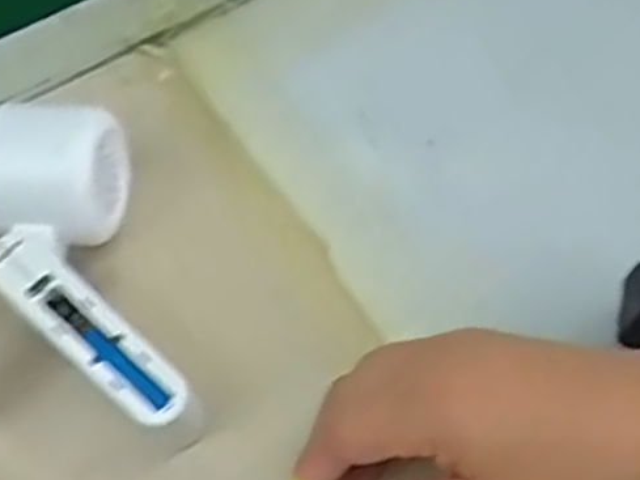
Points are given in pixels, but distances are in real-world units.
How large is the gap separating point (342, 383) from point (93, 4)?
23.9 centimetres

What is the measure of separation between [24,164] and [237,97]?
118mm

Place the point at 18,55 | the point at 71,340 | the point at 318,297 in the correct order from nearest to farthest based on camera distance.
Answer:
the point at 71,340
the point at 318,297
the point at 18,55

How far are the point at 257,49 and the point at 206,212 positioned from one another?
10.2cm

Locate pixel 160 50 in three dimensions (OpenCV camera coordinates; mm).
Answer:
(-76, -91, 467)

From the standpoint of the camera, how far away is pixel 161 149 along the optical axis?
17.27 inches

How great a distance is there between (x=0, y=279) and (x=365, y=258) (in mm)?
163

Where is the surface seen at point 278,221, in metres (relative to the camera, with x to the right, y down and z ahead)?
(-0.018, -0.008, 0.412)

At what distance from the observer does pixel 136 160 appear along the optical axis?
1.438 ft

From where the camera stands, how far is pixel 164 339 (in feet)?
1.31

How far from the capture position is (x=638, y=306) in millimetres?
363

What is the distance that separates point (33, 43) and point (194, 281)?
0.505ft

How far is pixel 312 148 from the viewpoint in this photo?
451mm

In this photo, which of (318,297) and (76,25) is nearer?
(318,297)

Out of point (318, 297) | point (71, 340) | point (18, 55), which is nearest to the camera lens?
point (71, 340)

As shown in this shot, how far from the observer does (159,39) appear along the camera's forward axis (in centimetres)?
46.9

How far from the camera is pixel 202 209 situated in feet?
1.37

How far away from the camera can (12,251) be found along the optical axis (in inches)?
14.97

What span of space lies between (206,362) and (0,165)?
0.11m

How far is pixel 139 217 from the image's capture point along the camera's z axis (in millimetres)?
427

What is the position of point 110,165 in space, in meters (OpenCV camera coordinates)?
(-0.088, -0.031, 0.408)

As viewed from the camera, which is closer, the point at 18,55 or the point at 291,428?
the point at 291,428

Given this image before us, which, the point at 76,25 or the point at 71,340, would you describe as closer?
the point at 71,340
